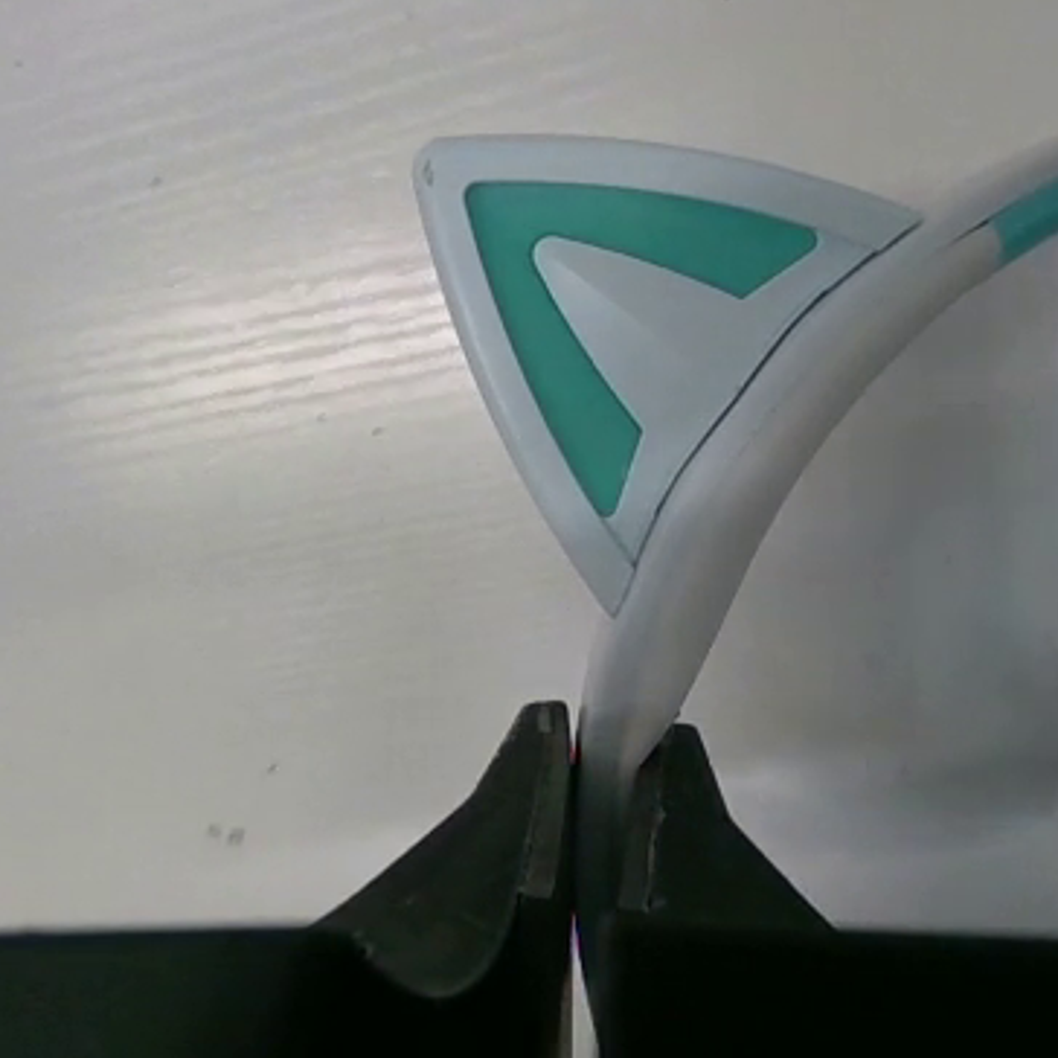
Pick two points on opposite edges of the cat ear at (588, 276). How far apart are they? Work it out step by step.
Real size ≈ 4.1 cm
Edge pixels: (425, 149), (738, 394)
Size in the image = sqrt((738 - 425)^2 + (394 - 149)^2) = 397 px
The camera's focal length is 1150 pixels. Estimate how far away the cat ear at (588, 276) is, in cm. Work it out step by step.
Depth = focal length * real size / size in the image = 1150 * 4.1 / 397 = 11.9 cm
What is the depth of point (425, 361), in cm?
23.6
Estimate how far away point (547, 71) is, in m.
0.222
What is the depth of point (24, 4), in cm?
22.2
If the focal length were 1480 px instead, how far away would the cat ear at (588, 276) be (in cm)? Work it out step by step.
Depth = focal length * real size / size in the image = 1480 * 4.1 / 397 = 15.3 cm
